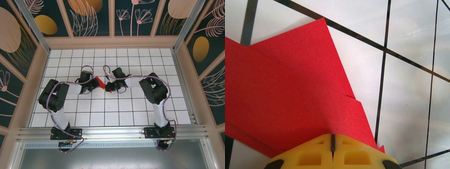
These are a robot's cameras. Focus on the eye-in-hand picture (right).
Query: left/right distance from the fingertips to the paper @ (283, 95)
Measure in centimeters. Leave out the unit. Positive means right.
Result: -2.4
